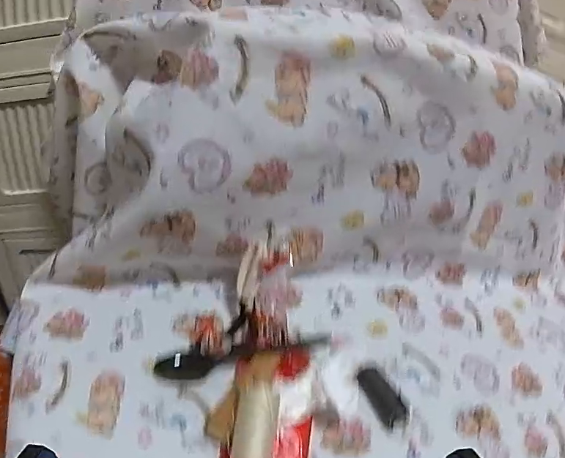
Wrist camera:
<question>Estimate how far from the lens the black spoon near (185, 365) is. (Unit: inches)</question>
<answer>10.8 inches</answer>
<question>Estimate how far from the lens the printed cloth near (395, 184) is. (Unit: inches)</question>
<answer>13.0 inches</answer>
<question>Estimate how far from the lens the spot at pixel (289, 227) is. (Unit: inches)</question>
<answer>13.0 inches</answer>
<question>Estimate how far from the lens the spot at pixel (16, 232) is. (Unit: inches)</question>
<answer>24.2 inches</answer>
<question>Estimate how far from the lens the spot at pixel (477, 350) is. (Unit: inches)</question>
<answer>13.1 inches</answer>
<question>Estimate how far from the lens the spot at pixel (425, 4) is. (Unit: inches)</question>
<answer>18.2 inches</answer>
